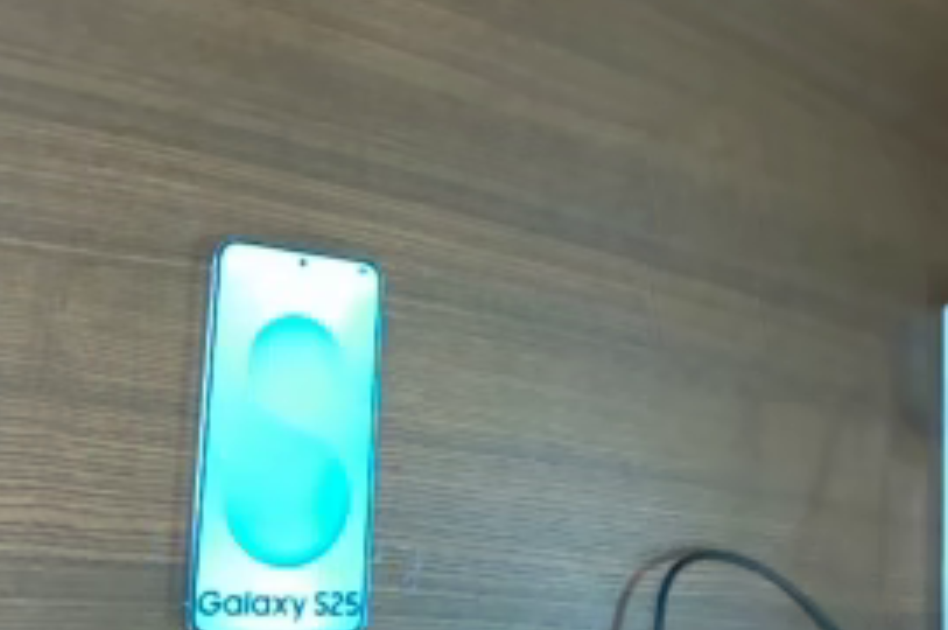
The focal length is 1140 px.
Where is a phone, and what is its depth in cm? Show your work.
Pixel: (295, 302)
Endpoints: (199, 438), (371, 446)
Apparent span = √((371 - 199)² + (446 - 438)²) = 172 px
Physical span ≈ 6.7 cm
Depth = focal length · physical span / apparent span = 1140 · 6.7 / 172 = 44.4 cm
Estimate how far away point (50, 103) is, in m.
0.410
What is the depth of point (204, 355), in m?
0.425
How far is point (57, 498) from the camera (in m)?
0.390
